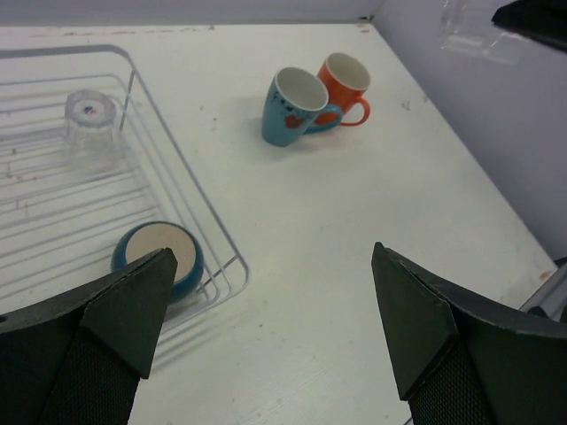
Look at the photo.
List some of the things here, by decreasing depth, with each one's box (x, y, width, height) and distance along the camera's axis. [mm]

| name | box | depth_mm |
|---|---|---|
| orange mug | [315, 53, 55, 74] | 576 |
| blue mug | [262, 67, 81, 80] | 514 |
| white dish rack | [0, 45, 248, 289] | 378 |
| blue bowl | [111, 221, 93, 83] | 321 |

